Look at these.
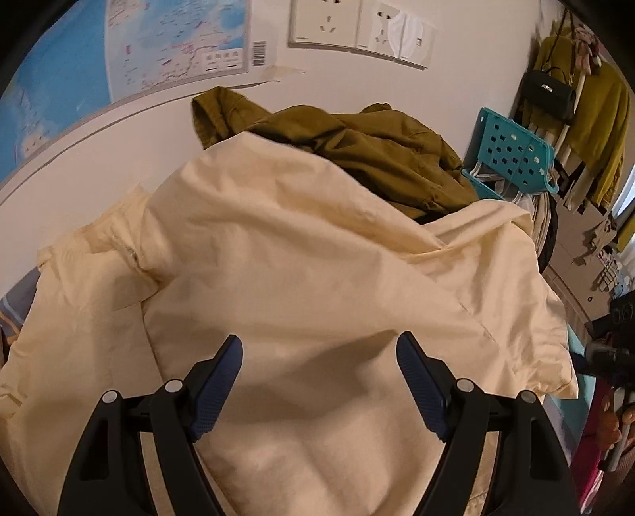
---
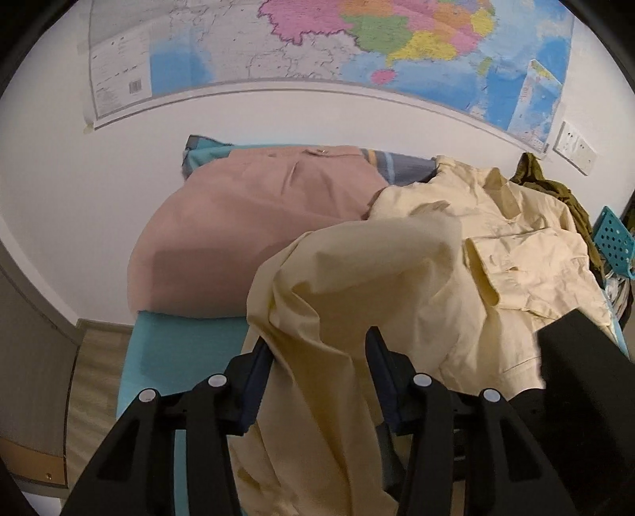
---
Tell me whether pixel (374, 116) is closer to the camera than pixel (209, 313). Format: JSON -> {"estimate": false}
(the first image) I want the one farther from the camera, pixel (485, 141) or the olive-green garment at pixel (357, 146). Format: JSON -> {"estimate": "pixel (485, 141)"}
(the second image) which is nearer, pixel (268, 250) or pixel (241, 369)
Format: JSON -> {"estimate": "pixel (241, 369)"}
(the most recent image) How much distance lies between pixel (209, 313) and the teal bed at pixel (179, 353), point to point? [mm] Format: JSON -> {"estimate_mm": 48}
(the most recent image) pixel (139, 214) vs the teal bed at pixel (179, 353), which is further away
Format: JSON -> {"estimate": "pixel (139, 214)"}
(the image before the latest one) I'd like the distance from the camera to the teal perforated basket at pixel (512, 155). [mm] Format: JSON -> {"estimate_mm": 458}
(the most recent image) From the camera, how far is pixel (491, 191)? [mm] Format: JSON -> {"estimate_mm": 375}
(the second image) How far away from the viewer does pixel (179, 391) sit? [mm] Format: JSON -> {"estimate_mm": 165}
